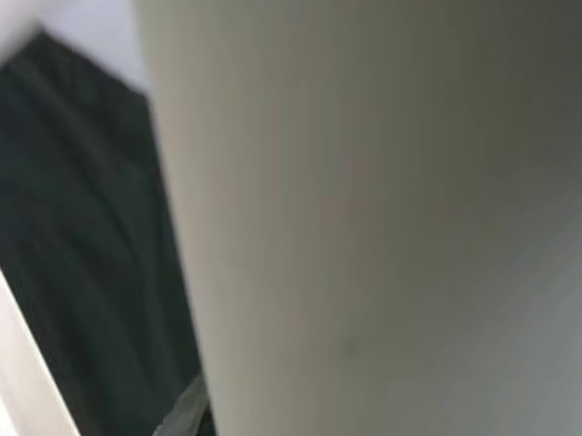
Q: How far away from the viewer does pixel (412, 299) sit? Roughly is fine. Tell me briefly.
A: 2 inches from the camera.
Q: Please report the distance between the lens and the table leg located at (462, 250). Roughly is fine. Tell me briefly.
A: 2 inches or so.
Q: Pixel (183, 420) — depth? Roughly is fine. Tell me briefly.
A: Estimated at 3 inches.
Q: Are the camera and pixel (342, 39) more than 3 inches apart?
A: No
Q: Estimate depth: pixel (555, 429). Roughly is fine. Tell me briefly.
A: Estimated at 2 inches.
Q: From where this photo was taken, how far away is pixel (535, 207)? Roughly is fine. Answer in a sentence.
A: That's 2 inches.
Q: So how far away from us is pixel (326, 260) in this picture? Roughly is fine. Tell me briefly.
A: Around 2 inches.
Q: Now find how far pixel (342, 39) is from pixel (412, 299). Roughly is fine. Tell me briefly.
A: Roughly 1 inch in a straight line.
